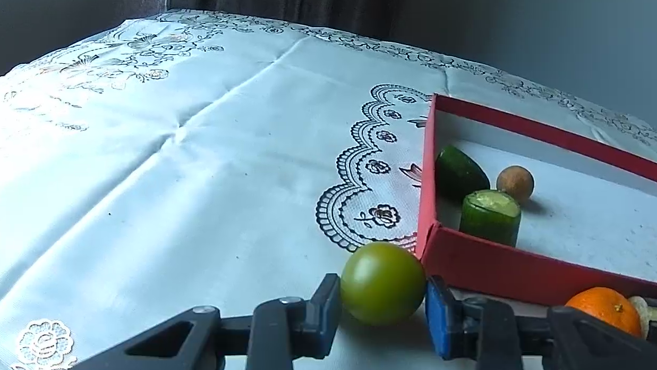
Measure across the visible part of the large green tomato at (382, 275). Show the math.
Real size ≈ 3.0 cm
Endpoints: (380, 325), (385, 242)
Size in the image = sqrt((385 - 380)^2 + (325 - 242)^2) = 83 px
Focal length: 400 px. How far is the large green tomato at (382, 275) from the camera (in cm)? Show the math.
Distance from the camera = focal length * real size / size in the image = 400 * 3.0 / 83 = 14.5 cm
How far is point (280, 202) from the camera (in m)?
0.216
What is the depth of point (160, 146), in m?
0.231
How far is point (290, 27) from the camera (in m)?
0.560
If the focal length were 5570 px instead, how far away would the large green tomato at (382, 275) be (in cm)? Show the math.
Distance from the camera = focal length * real size / size in the image = 5570 * 3.0 / 83 = 201.3 cm
